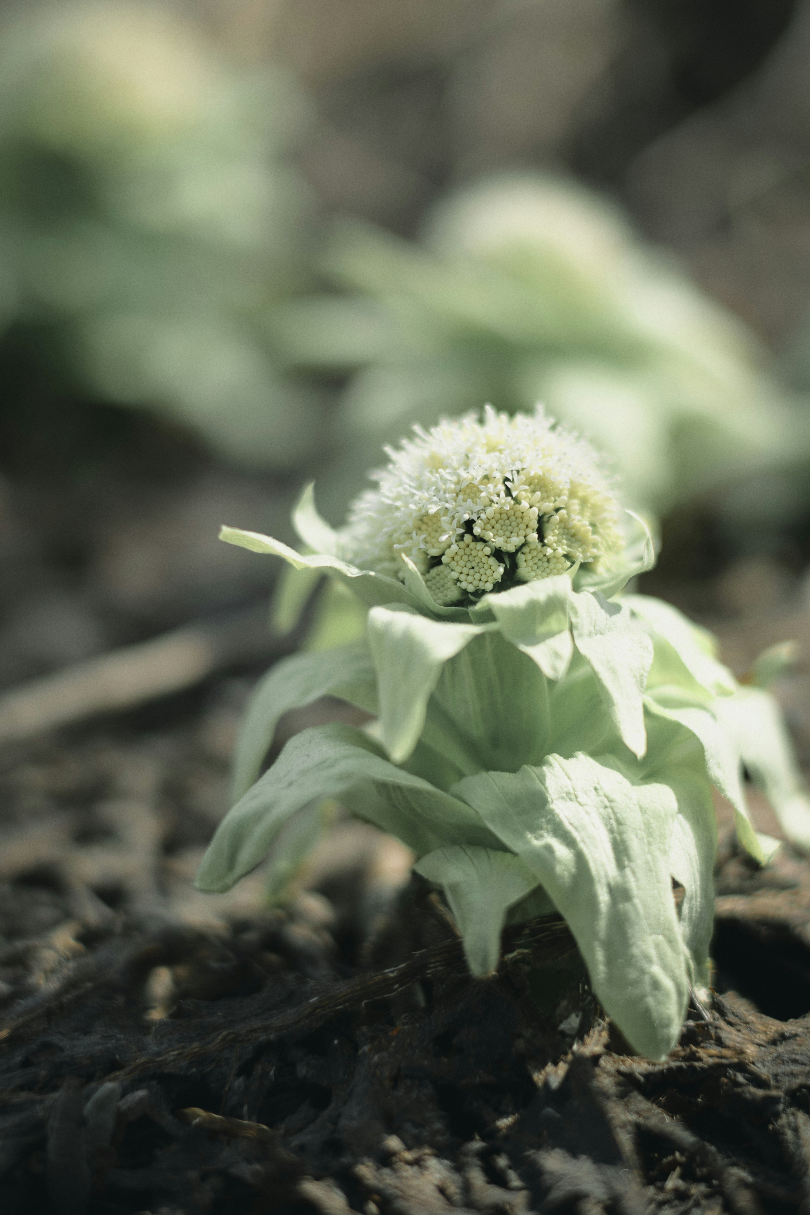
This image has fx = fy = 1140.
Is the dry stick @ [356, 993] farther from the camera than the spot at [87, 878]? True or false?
False.

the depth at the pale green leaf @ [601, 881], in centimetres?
24.9 cm.

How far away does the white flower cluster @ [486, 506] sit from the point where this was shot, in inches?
10.9 in.

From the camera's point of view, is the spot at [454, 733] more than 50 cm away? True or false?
False.

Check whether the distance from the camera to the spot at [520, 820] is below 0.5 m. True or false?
True.

